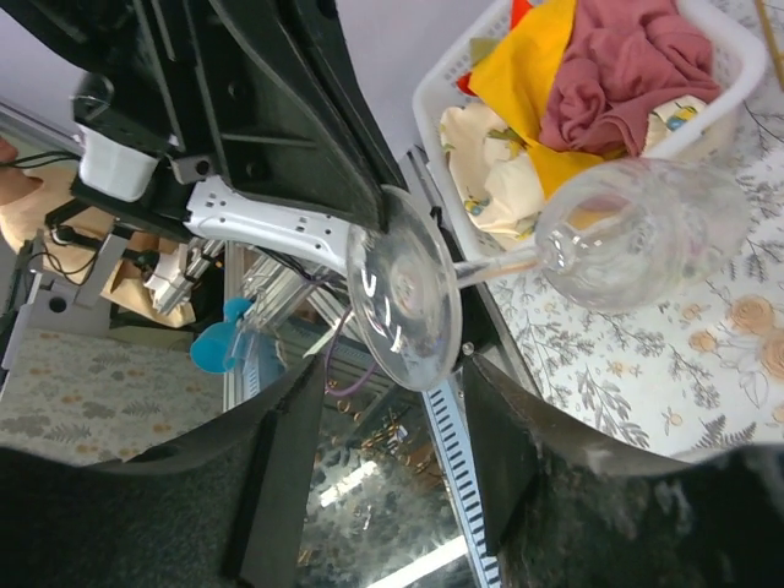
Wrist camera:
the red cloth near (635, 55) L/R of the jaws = Right.
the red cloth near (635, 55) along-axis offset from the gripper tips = 32 cm.
